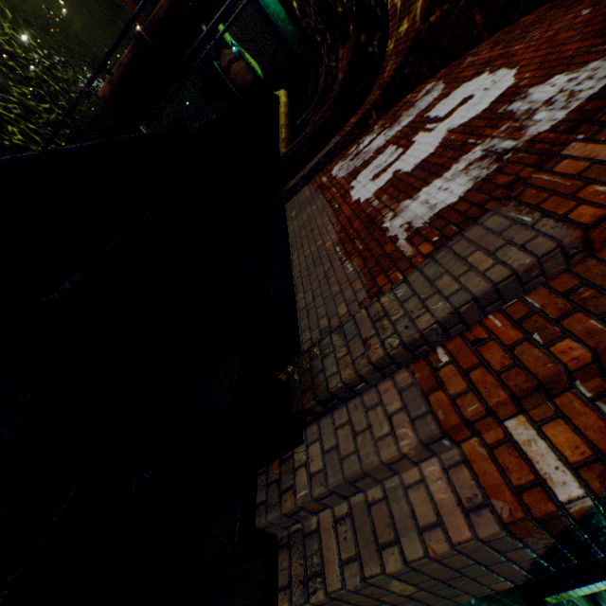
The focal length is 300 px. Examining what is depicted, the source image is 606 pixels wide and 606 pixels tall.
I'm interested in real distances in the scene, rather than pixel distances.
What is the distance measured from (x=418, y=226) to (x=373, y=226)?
1.90 feet

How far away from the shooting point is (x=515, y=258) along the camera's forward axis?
4.29 feet

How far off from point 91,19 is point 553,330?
2588 centimetres

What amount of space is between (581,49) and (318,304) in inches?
113

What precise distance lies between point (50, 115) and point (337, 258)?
52.2 ft

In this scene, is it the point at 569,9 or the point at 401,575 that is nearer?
the point at 401,575

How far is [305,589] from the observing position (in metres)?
1.28

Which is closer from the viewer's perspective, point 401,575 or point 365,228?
point 401,575

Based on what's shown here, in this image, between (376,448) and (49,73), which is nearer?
(376,448)

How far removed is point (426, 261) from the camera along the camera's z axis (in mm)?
1700

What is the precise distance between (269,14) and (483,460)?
21.1 meters

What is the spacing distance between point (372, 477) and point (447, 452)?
332mm

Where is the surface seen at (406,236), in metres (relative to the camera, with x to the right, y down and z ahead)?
(0.81, -0.52, 2.37)

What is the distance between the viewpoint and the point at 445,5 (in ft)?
13.2

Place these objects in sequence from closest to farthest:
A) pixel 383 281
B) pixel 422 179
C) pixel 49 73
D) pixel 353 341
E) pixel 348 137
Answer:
1. pixel 353 341
2. pixel 383 281
3. pixel 422 179
4. pixel 348 137
5. pixel 49 73

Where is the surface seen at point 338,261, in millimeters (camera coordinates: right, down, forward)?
(337, -391, 2877)

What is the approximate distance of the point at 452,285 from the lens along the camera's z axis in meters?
1.46

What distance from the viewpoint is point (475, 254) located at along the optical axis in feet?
4.85

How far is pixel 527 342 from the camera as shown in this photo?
3.79 feet

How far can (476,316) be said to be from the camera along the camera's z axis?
1.40 metres

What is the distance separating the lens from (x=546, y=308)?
1188 mm

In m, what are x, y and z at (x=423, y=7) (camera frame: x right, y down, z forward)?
(1.68, -4.11, 4.21)

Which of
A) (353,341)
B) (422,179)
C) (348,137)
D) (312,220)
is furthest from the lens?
(348,137)
